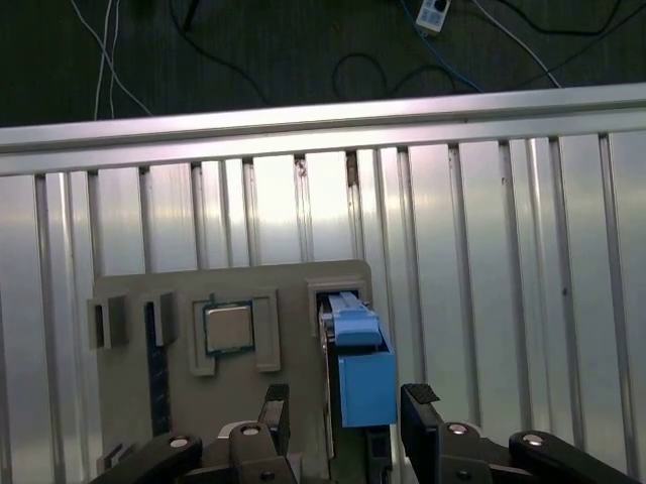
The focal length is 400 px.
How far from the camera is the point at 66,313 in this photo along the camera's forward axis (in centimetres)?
30.3

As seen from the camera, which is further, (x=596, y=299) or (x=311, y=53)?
(x=311, y=53)

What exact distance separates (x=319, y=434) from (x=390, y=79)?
1080 millimetres

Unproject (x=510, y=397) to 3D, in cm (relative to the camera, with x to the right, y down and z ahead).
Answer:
(14.7, 11.7, 30.7)

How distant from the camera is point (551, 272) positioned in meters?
0.311

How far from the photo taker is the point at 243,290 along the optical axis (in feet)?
0.967

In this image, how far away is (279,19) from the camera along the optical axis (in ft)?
3.770

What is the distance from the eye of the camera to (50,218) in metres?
0.304

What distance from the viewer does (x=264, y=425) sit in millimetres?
112

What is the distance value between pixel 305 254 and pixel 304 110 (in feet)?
0.364

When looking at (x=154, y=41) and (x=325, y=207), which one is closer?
(x=325, y=207)

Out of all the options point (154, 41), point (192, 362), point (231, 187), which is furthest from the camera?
point (154, 41)

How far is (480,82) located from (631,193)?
0.978 m

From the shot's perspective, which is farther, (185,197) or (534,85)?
(534,85)

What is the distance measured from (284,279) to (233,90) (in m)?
1.001

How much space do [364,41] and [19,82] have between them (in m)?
1.010

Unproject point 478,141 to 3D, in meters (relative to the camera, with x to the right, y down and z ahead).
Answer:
(0.124, -0.082, 0.312)

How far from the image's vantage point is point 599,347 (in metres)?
0.309

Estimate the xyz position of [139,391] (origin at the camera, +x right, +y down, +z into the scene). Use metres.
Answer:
(-0.134, 0.107, 0.294)

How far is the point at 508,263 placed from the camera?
31.0 cm

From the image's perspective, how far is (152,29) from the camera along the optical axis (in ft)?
3.767

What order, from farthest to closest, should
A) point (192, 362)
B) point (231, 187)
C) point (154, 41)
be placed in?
point (154, 41), point (231, 187), point (192, 362)

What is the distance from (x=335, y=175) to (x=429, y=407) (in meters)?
0.210
